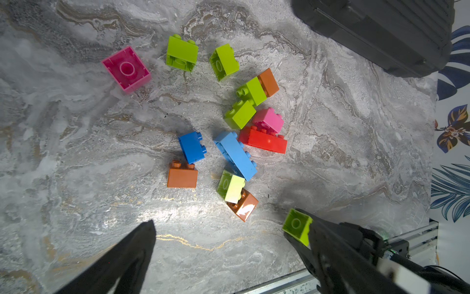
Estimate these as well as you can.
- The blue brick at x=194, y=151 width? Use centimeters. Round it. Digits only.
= 2
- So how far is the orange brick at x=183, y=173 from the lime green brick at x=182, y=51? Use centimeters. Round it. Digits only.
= 13
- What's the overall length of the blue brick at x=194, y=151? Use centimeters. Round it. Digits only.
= 3
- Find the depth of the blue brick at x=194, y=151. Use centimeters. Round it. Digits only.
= 19
